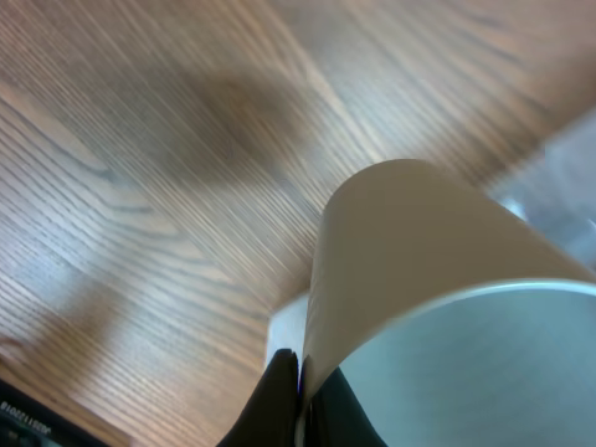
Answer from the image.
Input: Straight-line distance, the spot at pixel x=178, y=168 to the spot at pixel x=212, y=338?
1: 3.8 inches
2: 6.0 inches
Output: 2
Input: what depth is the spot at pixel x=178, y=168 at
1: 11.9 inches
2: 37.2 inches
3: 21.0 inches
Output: 1
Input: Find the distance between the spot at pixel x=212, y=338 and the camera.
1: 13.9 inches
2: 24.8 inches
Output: 1
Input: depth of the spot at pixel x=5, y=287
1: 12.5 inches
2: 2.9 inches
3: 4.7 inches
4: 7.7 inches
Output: 1
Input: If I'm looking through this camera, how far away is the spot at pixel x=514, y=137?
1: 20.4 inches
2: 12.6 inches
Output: 2
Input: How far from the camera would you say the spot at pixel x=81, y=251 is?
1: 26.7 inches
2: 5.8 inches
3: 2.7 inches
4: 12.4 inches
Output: 4
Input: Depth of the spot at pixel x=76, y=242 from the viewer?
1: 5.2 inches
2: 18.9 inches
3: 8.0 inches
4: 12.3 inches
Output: 4
